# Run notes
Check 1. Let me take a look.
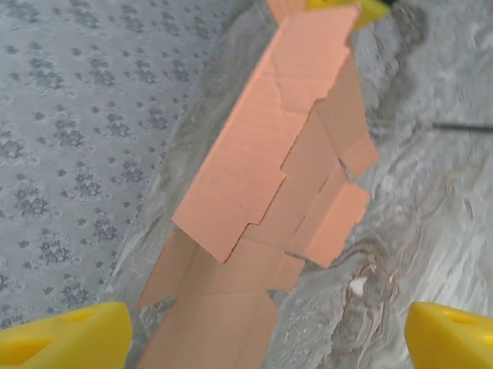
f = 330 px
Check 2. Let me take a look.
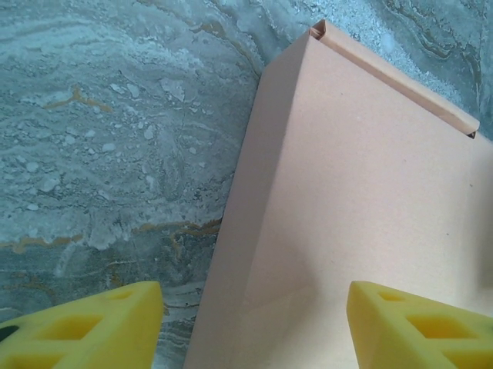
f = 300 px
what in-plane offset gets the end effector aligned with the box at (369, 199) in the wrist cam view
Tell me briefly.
4.3 centimeters to the right and 1.8 centimeters up, roughly.
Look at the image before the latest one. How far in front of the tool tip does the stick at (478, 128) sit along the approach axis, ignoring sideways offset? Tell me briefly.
Around 31.6 centimeters to go.
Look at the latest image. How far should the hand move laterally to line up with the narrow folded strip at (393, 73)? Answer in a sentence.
It comes to 5.5 centimeters to the right.
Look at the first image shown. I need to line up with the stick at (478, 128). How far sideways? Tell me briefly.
25.2 centimeters to the right or so.
